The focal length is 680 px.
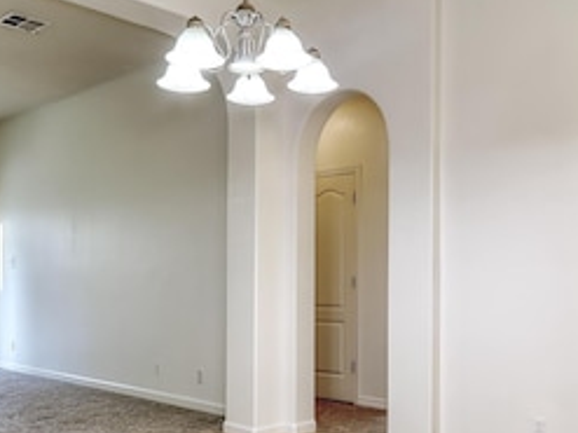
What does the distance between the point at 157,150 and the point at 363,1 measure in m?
3.07

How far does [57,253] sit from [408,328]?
17.9 ft

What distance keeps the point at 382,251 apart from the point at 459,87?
2.40 m

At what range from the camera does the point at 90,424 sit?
5.53m

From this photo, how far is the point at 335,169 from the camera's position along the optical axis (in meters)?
6.76

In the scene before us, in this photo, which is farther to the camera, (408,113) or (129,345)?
(129,345)

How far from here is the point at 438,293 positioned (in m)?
4.16

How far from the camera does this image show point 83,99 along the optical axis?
8158 mm

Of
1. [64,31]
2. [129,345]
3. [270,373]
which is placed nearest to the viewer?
[270,373]

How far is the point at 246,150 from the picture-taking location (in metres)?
5.11

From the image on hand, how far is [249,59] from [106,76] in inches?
201

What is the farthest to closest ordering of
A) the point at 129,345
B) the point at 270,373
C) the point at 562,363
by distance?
the point at 129,345, the point at 270,373, the point at 562,363

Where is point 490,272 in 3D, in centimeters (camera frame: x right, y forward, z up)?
(121, 392, -34)

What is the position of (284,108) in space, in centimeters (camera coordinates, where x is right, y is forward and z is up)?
(-1, 517, 78)

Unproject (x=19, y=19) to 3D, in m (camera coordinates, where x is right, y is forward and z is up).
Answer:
(-2.08, 5.77, 1.52)

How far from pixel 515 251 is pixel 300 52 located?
1.96m

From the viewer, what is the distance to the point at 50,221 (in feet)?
28.1

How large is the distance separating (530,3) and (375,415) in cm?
357

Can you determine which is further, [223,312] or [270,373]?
[223,312]

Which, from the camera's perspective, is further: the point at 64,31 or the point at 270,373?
the point at 64,31

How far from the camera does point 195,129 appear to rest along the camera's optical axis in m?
6.60

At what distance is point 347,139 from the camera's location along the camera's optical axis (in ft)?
21.9

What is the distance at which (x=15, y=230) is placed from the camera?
922 centimetres
